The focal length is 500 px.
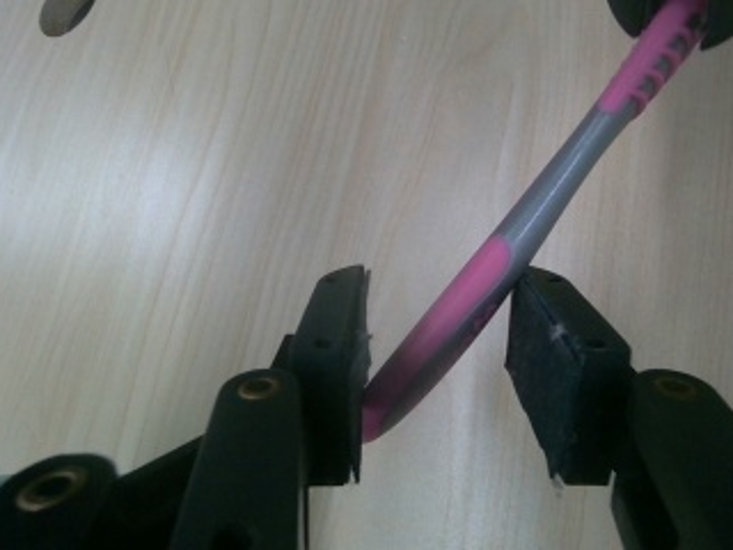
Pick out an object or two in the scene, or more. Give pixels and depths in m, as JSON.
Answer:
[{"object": "toothbrush", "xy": [548, 193], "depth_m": 0.078}]

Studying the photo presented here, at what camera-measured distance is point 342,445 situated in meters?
0.07

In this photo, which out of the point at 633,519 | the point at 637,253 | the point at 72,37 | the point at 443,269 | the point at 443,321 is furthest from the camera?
the point at 72,37

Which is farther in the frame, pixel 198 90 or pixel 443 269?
pixel 198 90

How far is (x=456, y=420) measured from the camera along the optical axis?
0.527ft

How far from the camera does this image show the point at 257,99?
231mm

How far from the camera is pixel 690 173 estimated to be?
152mm

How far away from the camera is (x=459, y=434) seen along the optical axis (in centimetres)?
15.9

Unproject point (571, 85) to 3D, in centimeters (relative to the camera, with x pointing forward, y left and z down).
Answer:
(17.6, -7.5, -6.9)

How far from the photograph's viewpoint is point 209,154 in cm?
23.4

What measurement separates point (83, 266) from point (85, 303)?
20mm

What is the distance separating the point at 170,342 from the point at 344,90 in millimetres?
131

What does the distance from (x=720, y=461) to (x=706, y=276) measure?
0.11m

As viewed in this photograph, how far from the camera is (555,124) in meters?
0.17

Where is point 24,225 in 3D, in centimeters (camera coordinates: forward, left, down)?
(27.2, 18.3, -2.6)

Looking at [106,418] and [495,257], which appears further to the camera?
[106,418]

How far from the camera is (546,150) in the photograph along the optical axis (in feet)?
0.57

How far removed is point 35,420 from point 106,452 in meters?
0.05
